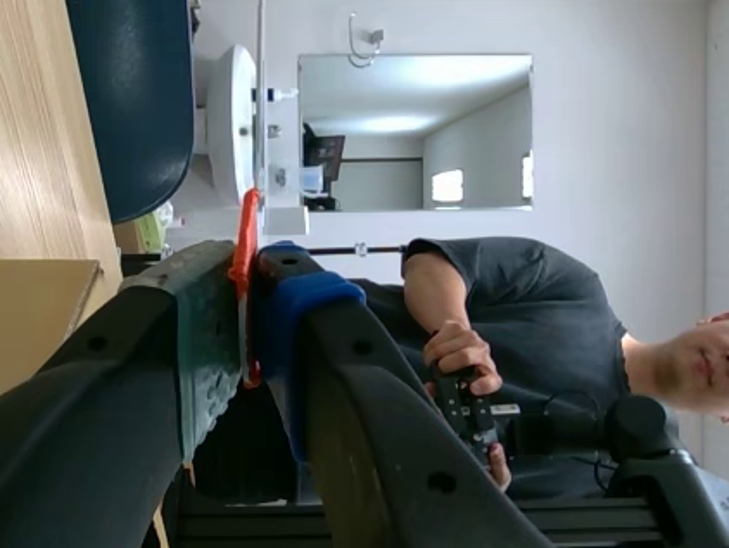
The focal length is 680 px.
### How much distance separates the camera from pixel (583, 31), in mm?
It's roughly 2709 mm from the lens.

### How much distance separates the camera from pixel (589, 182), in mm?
It's roughly 2761 mm from the lens.

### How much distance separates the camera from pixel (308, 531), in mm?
It's roughly 883 mm from the lens.

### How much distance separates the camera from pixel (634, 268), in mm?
It's roughly 2792 mm from the lens.

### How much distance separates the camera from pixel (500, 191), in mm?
It's roughly 2890 mm from the lens.

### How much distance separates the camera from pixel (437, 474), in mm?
It's roughly 68 mm from the lens.

